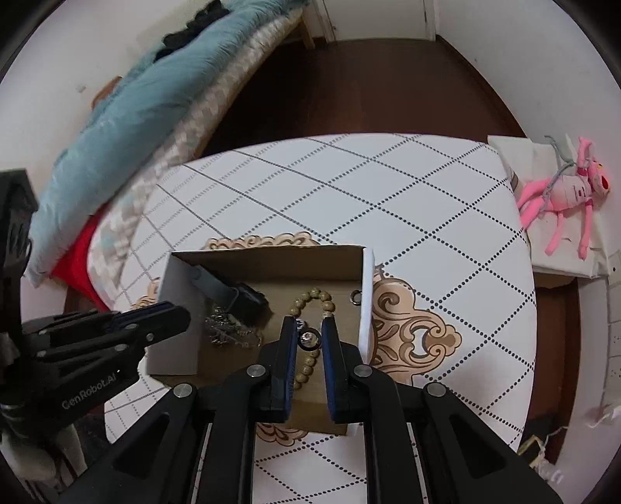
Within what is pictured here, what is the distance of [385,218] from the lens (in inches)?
8.98

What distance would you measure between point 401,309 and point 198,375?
215 millimetres

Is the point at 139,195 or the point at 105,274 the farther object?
the point at 139,195

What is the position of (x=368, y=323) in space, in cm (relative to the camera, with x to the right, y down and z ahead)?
(3.5, 3.5, 13.2)

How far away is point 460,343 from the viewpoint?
0.17m

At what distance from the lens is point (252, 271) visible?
0.21 m

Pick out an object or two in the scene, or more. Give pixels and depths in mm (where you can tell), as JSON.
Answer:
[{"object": "small crystal ring", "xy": [309, 338]}, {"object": "cardboard box", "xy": [268, 268], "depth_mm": 201}]

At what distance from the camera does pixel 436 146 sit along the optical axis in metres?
0.24

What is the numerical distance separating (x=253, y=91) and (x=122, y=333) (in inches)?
64.90

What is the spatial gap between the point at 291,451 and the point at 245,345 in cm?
11.6

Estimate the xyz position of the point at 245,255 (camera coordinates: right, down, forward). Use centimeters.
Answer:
(-5.0, -0.6, 18.3)

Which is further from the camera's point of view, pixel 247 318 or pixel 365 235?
pixel 365 235

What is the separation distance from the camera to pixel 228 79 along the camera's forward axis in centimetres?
52.3

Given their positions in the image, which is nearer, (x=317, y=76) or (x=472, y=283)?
(x=472, y=283)

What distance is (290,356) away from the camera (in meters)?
0.09

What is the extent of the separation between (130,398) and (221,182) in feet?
1.15

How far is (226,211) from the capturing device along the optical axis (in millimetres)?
288

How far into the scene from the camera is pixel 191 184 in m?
0.33
